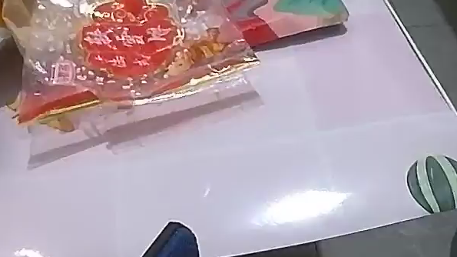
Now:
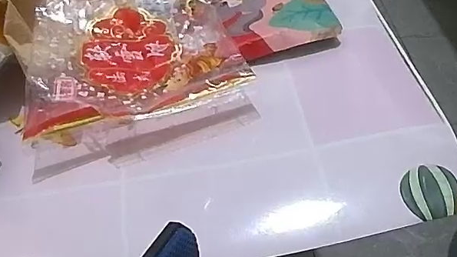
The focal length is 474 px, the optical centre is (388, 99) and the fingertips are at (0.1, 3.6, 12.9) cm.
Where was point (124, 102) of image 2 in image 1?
[124, 86]
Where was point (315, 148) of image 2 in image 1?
[318, 135]
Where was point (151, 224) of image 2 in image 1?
[149, 212]
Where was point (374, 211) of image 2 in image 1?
[378, 203]
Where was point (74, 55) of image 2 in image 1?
[73, 38]
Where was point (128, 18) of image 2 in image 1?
[130, 1]
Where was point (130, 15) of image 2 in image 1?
out of view
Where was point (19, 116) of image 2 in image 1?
[16, 101]
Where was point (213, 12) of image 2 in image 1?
out of view
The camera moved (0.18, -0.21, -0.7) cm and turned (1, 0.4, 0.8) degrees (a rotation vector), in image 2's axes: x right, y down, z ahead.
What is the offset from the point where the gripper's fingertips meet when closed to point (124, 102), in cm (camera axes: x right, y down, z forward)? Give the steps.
Match in image 1: (124, 86)
Lens distortion: too large to triangulate
Depth ≈ 22.1 cm
Right of the camera ≈ -13.8 cm
Down from the camera ≈ 0.2 cm
Offset = (right, down, depth) - fingertips = (-13.8, 0.2, 22.1) - (0.1, 3.6, 12.9) = (-13.9, -3.4, 9.2) cm
Between the fingers? no
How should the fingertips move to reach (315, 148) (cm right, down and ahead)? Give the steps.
Match in image 1: (318, 135)
Lens distortion: small
With the camera's turn undone = (318, 135) rotated by (-1, -0.4, -0.8) degrees = (315, 144)
Shift in y = 144 - 148 = -4 px, too small to triangulate
Depth ≈ 23.7 cm
Right of the camera = (x - centre x) · depth / focal length = (315 - 388) · 23.7 / 474 = -3.6 cm
Down from the camera = (y - centre y) · depth / focal length = (148 - 99) · 23.7 / 474 = 2.4 cm
Offset = (right, down, depth) - fingertips = (-3.6, 2.4, 23.7) - (0.1, 3.6, 12.9) = (-3.7, -1.2, 10.8) cm
Between the fingers? no
